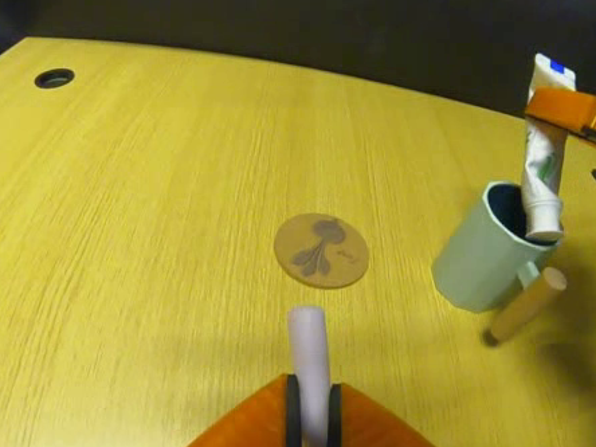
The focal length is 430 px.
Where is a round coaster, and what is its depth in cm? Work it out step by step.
Pixel: (322, 249)
Edges: (274, 251), (369, 251)
Apparent span = 369 - 274 = 95 px
True span ≈ 8.8 cm
Distance from the camera = focal length × true span / apparent span = 430 × 8.8 / 95 = 39.8 cm
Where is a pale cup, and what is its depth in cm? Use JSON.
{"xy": [489, 253], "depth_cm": 30.7}
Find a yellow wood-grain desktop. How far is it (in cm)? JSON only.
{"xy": [27, 283], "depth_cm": 27.3}
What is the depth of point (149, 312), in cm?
28.9
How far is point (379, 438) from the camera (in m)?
0.106
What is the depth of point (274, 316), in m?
0.317
